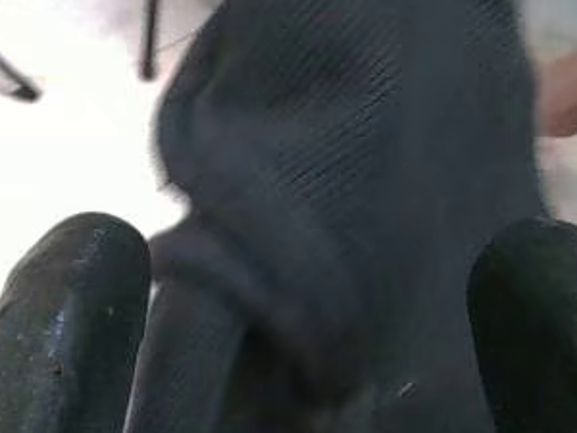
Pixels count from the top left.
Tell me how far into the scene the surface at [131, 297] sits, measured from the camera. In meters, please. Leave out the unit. 0.089
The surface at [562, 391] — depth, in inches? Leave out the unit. 2.9
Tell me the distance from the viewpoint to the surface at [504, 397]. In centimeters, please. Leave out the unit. 8.8
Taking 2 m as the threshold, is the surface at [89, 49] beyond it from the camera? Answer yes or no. no
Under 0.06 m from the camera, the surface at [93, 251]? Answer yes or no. no
